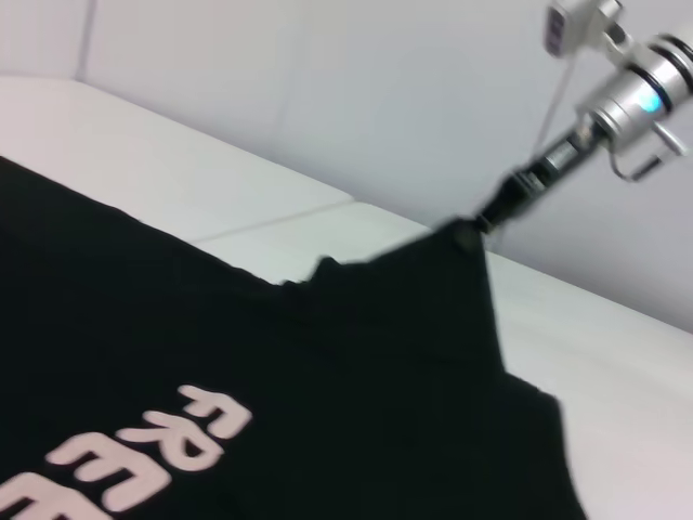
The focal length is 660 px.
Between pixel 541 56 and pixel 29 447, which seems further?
pixel 541 56

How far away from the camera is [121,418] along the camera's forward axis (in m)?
0.361

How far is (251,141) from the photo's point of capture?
41.50 inches

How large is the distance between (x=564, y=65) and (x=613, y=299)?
12.43 inches

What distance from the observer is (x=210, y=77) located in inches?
41.64

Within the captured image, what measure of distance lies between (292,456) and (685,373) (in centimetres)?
49.0

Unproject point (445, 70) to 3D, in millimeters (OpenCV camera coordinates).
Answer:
(147, -268, 917)

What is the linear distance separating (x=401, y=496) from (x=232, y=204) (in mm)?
485

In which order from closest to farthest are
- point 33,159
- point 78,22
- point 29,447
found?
point 29,447 → point 33,159 → point 78,22

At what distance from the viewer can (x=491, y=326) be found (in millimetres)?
620

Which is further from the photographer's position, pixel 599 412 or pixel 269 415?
pixel 599 412

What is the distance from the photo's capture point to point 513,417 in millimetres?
472

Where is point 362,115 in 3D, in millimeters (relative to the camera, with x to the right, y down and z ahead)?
(34, -221, 976)

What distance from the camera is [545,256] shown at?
0.915m

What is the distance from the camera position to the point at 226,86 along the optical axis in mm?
1050

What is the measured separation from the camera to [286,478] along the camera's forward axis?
0.353 metres

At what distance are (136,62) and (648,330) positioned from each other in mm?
872

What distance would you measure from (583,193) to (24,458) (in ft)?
2.489

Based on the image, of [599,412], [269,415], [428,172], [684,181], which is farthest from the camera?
[428,172]

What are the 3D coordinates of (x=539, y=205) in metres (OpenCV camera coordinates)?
(0.274, -0.081, 0.905)

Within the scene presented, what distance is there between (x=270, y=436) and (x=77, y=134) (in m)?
0.617

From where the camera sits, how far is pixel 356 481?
366 millimetres

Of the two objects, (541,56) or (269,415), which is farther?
(541,56)
